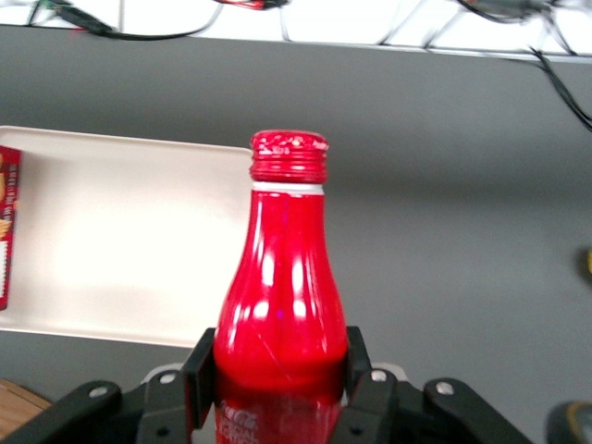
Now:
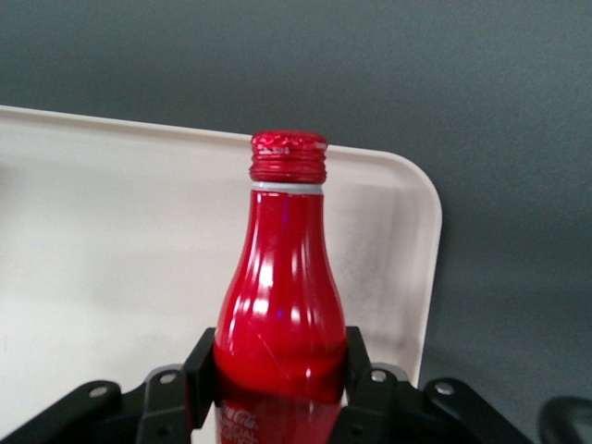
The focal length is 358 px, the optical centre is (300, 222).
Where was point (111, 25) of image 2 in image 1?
[109, 90]
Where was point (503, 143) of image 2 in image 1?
hidden
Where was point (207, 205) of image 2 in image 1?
[164, 174]
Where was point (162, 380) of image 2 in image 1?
on the gripper
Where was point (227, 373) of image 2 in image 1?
on the gripper
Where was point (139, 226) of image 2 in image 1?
[132, 185]
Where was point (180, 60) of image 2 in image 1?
[146, 107]
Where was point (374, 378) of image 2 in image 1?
on the gripper
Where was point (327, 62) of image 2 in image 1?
[215, 108]
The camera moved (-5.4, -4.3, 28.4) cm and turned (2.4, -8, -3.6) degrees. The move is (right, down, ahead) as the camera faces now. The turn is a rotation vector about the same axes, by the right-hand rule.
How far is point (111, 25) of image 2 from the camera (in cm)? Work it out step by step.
In image 1: (109, 90)
Lens distortion: small
With the camera's turn undone = (109, 90) rotated by (-2.4, 8, 3.6) degrees = (179, 105)
Parallax in y = 105 - 25 = 80 px
Pixels from centre = 105 - 222 = -117 px
Depth = (focal length × move down - pixels from centre × move ahead) / parallax = (358 × (-4.3) - (-117) × 28.4) / 80 = (-1539.4 - (-3322.8)) / 80 = 1783.4 / 80 = 22.3 cm
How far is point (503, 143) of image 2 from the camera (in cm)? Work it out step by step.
In image 1: hidden, so can't triangulate
Estimated depth ≈ 19.8 cm
